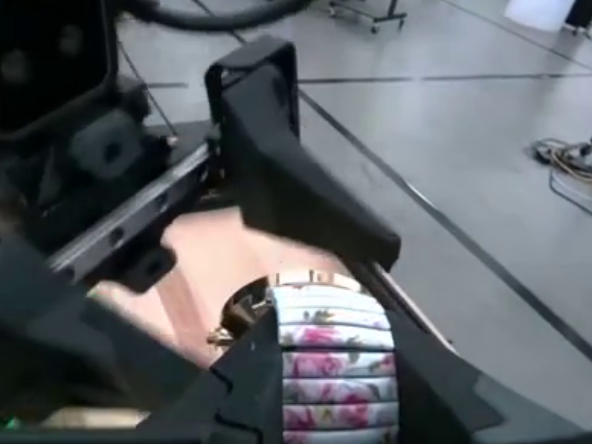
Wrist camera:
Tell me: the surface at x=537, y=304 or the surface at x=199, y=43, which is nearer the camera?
The surface at x=537, y=304.

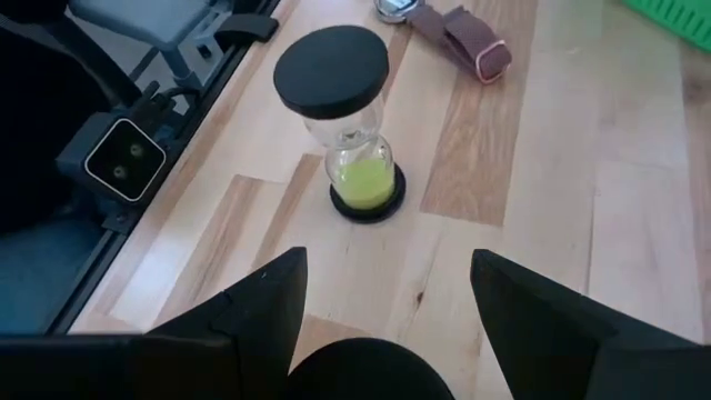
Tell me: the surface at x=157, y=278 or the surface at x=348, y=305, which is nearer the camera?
The surface at x=348, y=305.

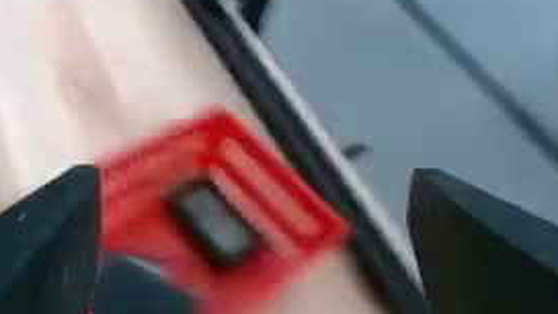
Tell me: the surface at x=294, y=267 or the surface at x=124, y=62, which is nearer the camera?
The surface at x=294, y=267.

